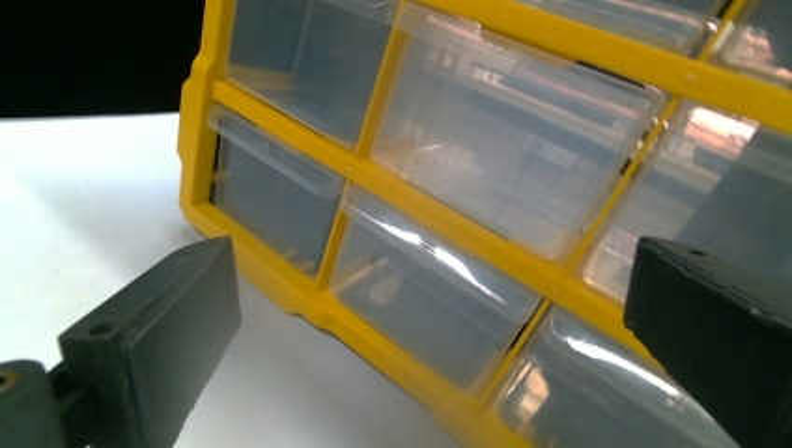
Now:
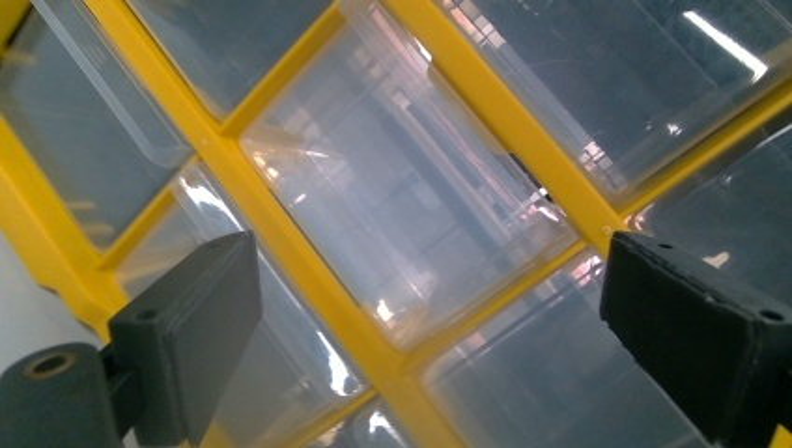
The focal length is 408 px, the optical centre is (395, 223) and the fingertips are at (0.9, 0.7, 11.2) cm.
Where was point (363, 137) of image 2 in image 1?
[462, 122]
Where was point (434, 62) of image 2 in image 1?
[483, 26]
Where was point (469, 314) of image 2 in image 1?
[602, 211]
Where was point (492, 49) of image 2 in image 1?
out of view
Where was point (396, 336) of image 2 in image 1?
[549, 251]
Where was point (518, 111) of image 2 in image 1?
[571, 27]
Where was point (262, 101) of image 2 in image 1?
[373, 125]
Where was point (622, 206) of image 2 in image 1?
[701, 49]
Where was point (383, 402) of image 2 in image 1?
[557, 305]
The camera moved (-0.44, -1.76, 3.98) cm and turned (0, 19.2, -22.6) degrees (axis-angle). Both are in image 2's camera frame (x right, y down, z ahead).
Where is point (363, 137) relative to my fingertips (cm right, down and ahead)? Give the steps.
Match in image 1: (462, 122)
Lens distortion: small
Corrected for the turn = (462, 122) rotated by (0, -19.2, 22.6) degrees = (361, 130)
Shift in y = 130 - 137 = -7 px, too small to triangulate
Depth ≈ 15.7 cm
Right of the camera = (x - centre x) × depth / focal length = (363 - 395) × 15.7 / 408 = -1.2 cm
Down from the camera = (y - centre y) × depth / focal length = (137 - 223) × 15.7 / 408 = -3.3 cm
From the fingertips = (right, down, depth) - fingertips = (-1.2, -3.3, 15.7) - (0.9, 0.7, 11.2) = (-2.1, -4.0, 4.5) cm
Between the fingers? no
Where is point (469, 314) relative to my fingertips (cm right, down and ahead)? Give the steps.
Match in image 1: (602, 211)
Lens distortion: small
Corrected for the turn = (602, 211) rotated by (0, -19.2, 22.6) degrees = (443, 260)
Shift in y = 260 - 314 = -54 px
Pixels from centre = 260 - 223 = 37 px
Depth = (focal length × move down - pixels from centre × move ahead) / shift = (408 × (-1.76) - 37 × 3.98) / (-54) = (-718.08 - 147.26) / (-54) = -865.34 / (-54) = 16.0 cm
Right of the camera = (x - centre x) × depth / focal length = (469 - 395) × 16.0 / 408 = 2.9 cm
Down from the camera = (y - centre y) × depth / focal length = (314 - 223) × 16.0 / 408 = 3.6 cm
From the fingertips = (right, down, depth) - fingertips = (2.9, 3.6, 16.0) - (0.9, 0.7, 11.2) = (2.0, 2.9, 4.8) cm
Between the fingers? no
